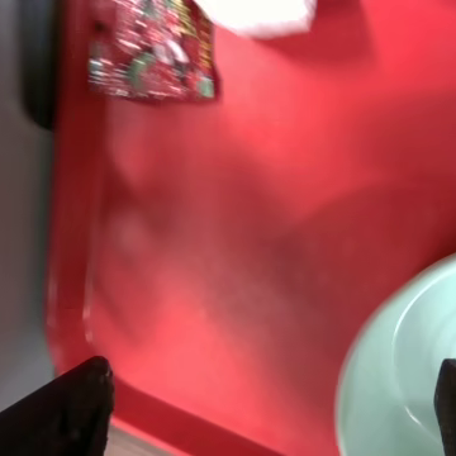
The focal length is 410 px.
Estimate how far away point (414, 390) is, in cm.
16.1
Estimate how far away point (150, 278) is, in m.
0.197
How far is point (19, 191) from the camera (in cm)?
18.0
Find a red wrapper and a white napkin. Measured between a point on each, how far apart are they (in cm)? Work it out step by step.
Red wrapper: pixel (152, 36), depth ≈ 16.3 cm
White napkin: pixel (261, 19), depth ≈ 12.7 cm
Gap across the image ≈ 4.6 cm
Depth gap = 16.3 - 12.7 = 3.6 cm
Distance = √(gap across the image² + depth gap²) = √(4.6² + 3.6²) = 5.8 cm
